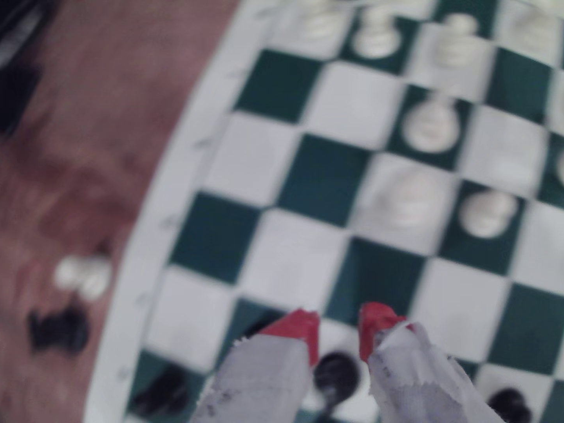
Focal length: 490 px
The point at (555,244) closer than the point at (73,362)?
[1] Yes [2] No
1

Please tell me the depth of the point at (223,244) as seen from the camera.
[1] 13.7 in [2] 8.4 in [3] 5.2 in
2

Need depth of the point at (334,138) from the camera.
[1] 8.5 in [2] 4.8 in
1

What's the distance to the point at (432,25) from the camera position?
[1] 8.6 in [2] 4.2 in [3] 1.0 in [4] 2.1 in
1

